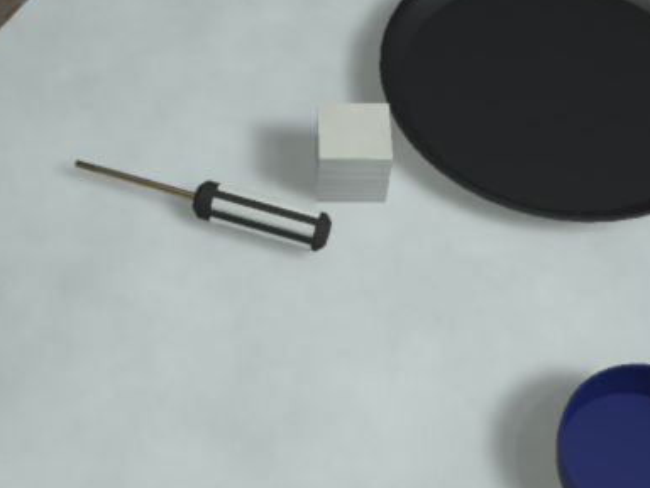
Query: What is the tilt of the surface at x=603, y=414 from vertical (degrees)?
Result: Around 90°
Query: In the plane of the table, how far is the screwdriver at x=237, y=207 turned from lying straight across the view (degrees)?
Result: Around 17°
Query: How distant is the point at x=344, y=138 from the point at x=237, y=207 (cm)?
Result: Around 5.7 cm
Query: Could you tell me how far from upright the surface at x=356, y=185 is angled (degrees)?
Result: Around 0°
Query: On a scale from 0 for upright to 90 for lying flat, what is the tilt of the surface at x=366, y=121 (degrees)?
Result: Around 90°
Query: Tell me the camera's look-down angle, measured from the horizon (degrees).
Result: Around 56°
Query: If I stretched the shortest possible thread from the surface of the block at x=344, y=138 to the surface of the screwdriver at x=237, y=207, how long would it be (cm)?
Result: Around 1.2 cm
